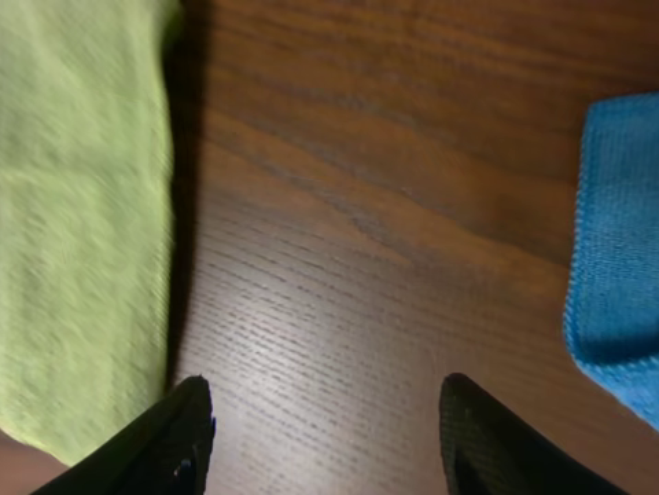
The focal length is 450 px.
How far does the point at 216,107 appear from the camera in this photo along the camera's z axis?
19.6 cm

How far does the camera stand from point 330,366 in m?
0.191

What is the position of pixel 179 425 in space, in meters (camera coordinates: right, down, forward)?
(-0.025, 0.030, 0.075)

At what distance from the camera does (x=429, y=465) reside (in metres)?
0.182

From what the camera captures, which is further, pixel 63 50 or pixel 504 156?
pixel 63 50

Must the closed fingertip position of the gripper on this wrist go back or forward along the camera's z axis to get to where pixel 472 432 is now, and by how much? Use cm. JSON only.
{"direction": "back", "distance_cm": 1.9}

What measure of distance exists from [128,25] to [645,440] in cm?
27.2

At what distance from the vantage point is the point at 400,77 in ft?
0.558

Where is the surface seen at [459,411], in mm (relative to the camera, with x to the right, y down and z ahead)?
(24, 31, 84)

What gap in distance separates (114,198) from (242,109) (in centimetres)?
8.1

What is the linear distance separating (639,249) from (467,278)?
55 mm

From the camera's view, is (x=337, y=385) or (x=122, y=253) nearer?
(x=337, y=385)

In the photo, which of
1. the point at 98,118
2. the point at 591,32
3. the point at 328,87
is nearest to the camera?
the point at 591,32

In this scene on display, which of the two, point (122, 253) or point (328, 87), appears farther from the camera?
point (122, 253)

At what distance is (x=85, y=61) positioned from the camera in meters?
0.215

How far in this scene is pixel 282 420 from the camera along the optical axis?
201mm

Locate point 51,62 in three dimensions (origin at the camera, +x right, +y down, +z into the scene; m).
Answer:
(-0.142, -0.094, 0.222)

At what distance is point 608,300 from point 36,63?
11.05 inches

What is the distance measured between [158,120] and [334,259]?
10.3 centimetres

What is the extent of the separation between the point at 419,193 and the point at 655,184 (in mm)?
76

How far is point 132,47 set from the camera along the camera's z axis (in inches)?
8.10

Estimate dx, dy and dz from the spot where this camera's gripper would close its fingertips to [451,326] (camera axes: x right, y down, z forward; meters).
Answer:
(0.049, -0.004, 0.079)

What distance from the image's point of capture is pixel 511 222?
16.3 centimetres

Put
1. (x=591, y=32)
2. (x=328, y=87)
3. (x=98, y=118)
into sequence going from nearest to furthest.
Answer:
(x=591, y=32)
(x=328, y=87)
(x=98, y=118)

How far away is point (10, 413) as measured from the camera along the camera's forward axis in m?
0.255

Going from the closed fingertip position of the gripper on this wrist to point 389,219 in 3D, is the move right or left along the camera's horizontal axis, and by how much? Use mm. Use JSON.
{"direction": "right", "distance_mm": 26}

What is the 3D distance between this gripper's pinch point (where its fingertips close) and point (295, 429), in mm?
115
